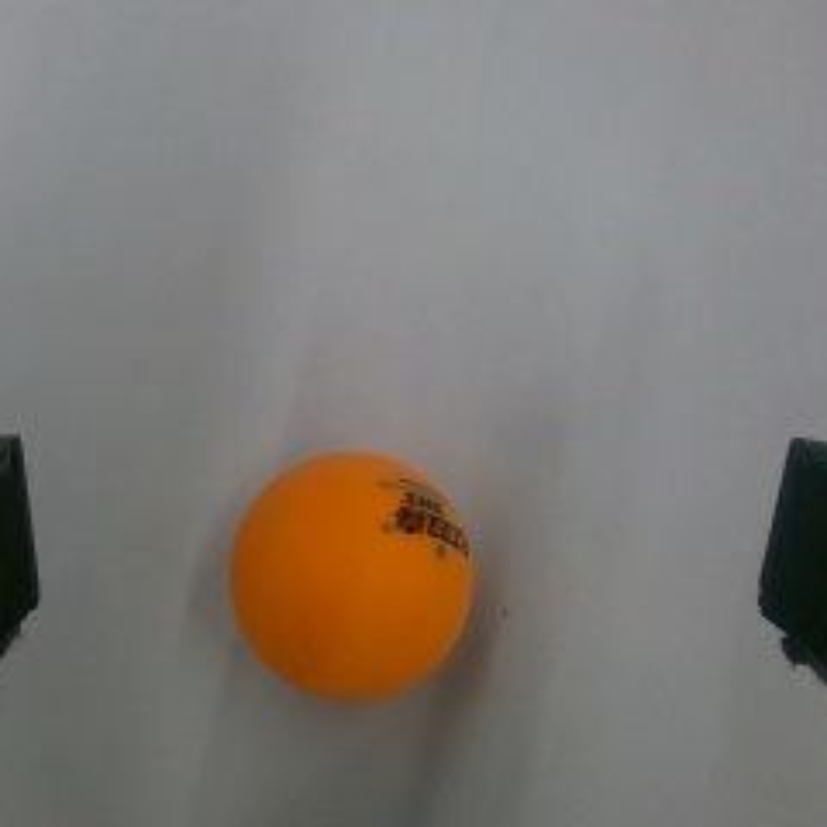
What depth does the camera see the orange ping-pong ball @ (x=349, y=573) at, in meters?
0.114 meters
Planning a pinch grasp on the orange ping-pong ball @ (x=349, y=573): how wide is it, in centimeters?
3.9 centimeters
